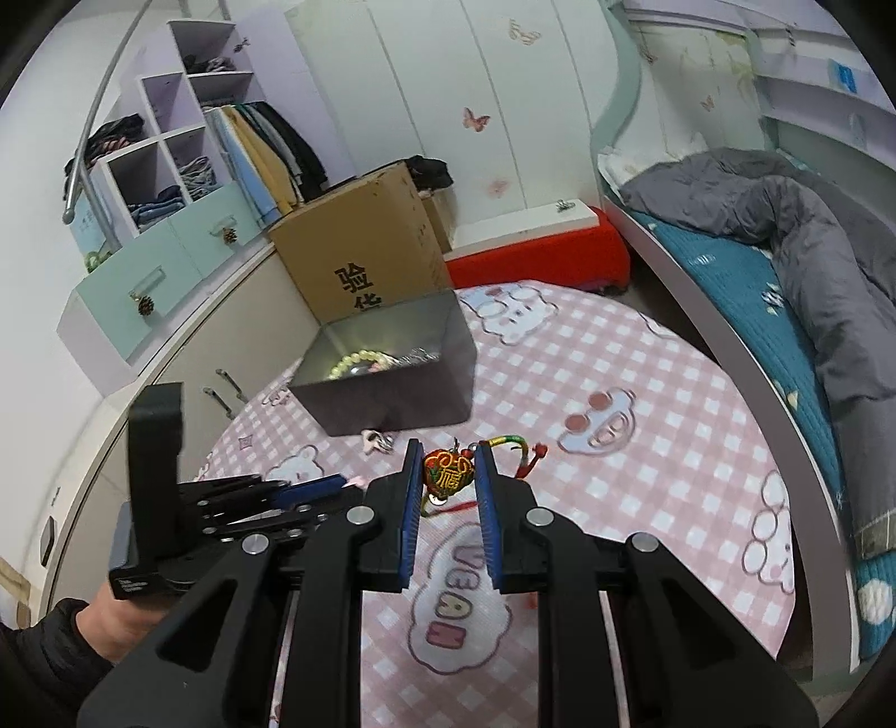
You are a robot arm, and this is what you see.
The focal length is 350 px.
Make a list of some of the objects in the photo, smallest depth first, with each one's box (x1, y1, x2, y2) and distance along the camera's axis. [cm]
gray storage box: [289, 291, 476, 436]; 24.9 cm
hanging clothes: [204, 108, 282, 227]; 93.6 cm
cardboard box: [269, 163, 451, 323]; 98.5 cm
hanging clothes: [221, 107, 297, 214]; 102.8 cm
hanging clothes: [235, 104, 301, 192]; 103.3 cm
hanging clothes: [248, 101, 327, 200]; 129.4 cm
red storage bench: [447, 208, 631, 290]; 130.6 cm
cardboard box: [421, 189, 456, 253]; 139.5 cm

